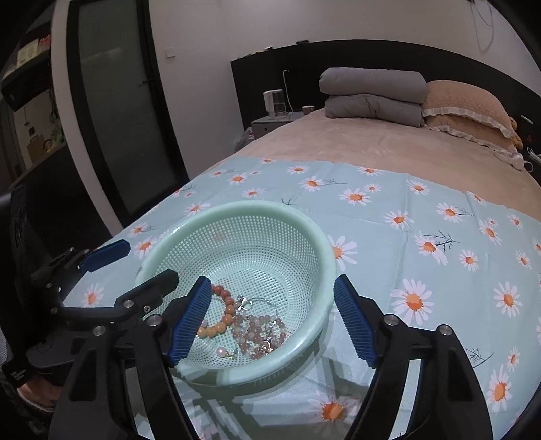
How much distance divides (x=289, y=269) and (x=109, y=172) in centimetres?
148.8

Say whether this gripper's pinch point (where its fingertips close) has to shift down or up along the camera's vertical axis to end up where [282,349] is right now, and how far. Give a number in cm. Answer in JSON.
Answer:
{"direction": "down", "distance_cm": 4.6}

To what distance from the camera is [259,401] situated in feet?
0.469

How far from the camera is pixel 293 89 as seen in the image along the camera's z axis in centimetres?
151.5

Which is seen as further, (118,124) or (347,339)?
(118,124)

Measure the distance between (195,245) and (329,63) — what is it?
5.531ft

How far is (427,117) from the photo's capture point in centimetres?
82.3

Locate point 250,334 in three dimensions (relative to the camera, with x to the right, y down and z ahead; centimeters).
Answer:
(-2.1, 11.7, 20.1)

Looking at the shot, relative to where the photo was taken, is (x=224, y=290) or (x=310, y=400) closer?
(x=310, y=400)

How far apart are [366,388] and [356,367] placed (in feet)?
0.087

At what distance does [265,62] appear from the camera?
4.826 feet

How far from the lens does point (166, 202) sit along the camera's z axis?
20.08 inches

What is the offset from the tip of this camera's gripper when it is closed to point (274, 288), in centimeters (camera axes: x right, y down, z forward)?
(0.3, 4.1, 11.7)

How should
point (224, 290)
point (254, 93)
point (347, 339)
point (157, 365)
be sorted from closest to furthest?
1. point (157, 365)
2. point (347, 339)
3. point (224, 290)
4. point (254, 93)

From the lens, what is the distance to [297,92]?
152.1cm

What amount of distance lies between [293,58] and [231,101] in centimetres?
80.0

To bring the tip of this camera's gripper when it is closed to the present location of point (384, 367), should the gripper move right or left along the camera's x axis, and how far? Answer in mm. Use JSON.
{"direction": "right", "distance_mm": 37}

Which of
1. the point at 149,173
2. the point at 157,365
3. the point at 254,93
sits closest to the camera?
the point at 157,365

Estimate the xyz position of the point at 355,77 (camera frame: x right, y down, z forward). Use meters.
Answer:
(0.479, -0.832, 0.885)

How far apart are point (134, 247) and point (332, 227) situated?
377mm

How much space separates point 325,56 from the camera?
1185 mm

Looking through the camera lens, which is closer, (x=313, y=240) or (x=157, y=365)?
(x=157, y=365)

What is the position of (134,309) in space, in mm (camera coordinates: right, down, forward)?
(-82, 51, 99)

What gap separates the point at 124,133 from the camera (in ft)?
3.638

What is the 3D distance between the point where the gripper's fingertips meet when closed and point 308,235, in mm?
91

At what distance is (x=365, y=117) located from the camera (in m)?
1.035

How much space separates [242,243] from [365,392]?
238mm
